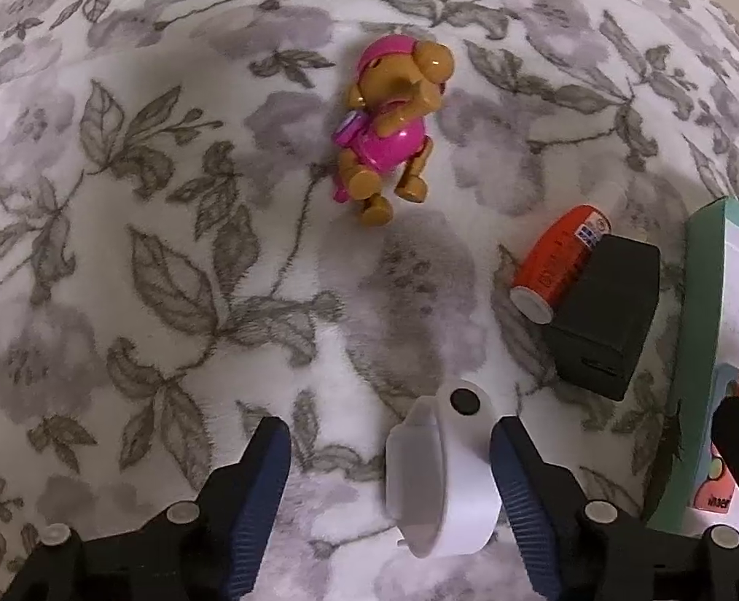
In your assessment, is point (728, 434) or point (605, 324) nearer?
point (728, 434)

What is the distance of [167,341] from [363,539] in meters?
0.107

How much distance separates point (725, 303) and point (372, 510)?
20.6 cm

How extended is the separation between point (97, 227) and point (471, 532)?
0.186 metres

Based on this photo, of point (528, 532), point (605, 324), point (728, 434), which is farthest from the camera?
point (605, 324)

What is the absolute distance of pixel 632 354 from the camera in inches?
5.59

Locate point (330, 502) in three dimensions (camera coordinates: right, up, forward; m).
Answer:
(-0.015, -0.075, 0.156)

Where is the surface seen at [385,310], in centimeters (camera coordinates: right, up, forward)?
(0.6, -0.4, 17.2)

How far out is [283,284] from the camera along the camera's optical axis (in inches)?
6.71

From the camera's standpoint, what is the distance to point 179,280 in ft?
0.550

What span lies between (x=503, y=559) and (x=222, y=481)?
0.131 meters

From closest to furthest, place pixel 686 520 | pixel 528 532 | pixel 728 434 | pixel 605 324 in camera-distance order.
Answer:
pixel 528 532 → pixel 728 434 → pixel 605 324 → pixel 686 520

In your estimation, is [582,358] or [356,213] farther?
[356,213]

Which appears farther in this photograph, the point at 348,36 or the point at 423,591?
the point at 348,36

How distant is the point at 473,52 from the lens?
199 mm

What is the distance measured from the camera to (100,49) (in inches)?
7.39

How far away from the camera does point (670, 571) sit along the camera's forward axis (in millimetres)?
51

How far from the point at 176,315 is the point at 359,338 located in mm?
73

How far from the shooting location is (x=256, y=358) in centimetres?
16.4

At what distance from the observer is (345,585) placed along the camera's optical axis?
0.490ft

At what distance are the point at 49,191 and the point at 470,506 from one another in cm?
21.9

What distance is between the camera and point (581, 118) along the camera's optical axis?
0.198m

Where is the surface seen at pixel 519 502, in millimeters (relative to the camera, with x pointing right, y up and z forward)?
(31, -43, 84)
